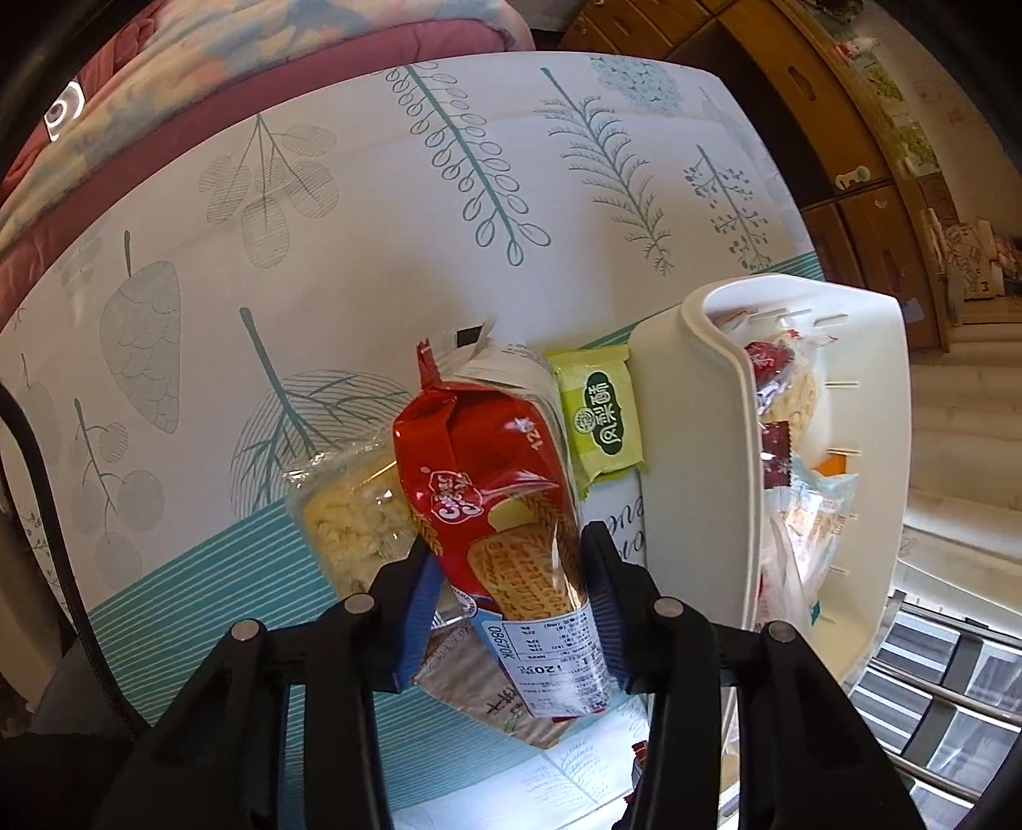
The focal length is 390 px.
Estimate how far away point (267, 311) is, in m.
0.146
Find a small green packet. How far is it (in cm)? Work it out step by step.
Pixel: (601, 415)
Opposite edges: (587, 349), (615, 471)
Size in pixels = √((615 − 587)² + (471 − 349)²) = 125 px
Actual size ≈ 5.9 cm
Distance = focal length × actual size / size in pixels = 390 × 5.9 / 125 = 18.4 cm
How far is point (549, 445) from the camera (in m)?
0.098
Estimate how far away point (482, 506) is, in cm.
9.7
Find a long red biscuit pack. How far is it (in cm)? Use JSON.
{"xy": [492, 505], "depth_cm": 9.7}
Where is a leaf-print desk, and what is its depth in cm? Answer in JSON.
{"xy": [320, 192], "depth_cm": 14.7}
